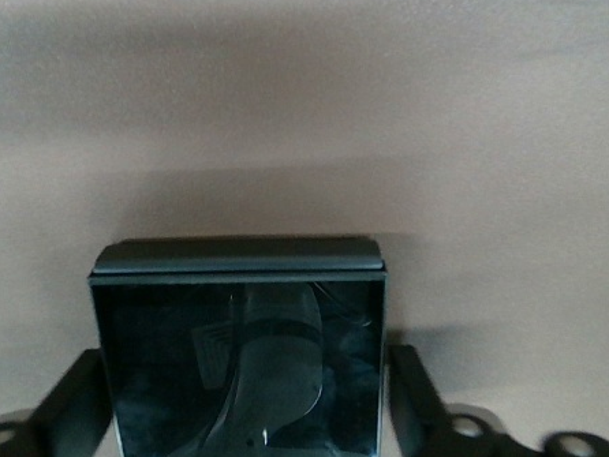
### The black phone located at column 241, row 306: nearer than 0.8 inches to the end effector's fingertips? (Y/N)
N

